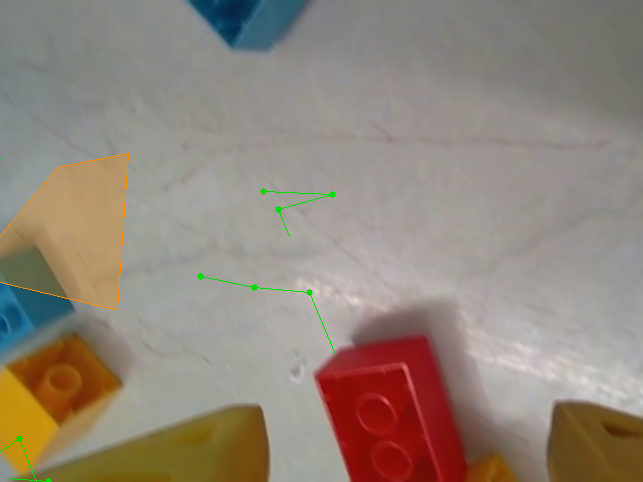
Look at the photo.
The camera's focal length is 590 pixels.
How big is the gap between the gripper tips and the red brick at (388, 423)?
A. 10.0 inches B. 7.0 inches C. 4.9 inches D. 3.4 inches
D.

